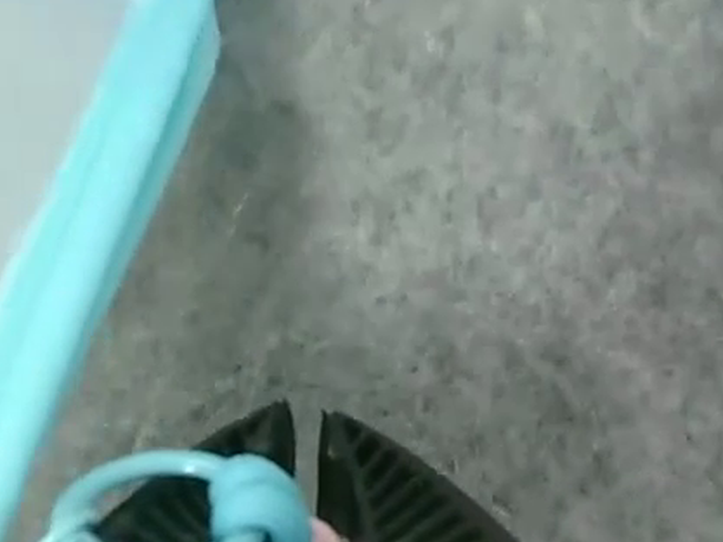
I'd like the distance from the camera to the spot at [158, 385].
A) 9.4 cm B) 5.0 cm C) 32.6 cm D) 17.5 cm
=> D
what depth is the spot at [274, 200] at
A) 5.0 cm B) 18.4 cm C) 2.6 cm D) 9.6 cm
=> B
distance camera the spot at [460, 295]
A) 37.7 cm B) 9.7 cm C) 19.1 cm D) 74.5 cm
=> C
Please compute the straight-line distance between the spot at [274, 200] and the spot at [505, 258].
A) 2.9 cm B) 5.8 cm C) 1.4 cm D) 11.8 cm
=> B
